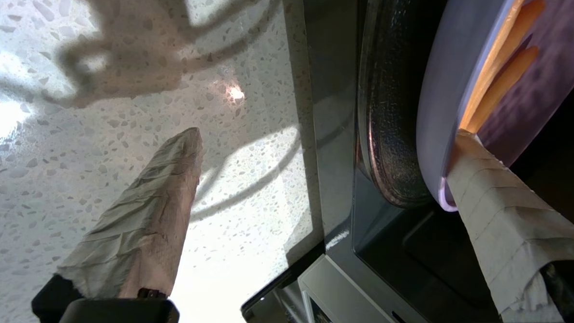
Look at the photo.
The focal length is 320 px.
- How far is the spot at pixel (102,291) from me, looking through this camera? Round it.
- 7 cm
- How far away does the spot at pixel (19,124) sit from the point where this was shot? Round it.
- 11 cm
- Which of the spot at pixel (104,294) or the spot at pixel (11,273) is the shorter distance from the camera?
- The spot at pixel (104,294)
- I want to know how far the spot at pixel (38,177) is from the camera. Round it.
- 12 cm
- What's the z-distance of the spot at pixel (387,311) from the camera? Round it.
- 21 cm
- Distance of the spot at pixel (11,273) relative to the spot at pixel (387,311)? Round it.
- 21 cm
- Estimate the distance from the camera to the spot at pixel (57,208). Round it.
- 13 cm
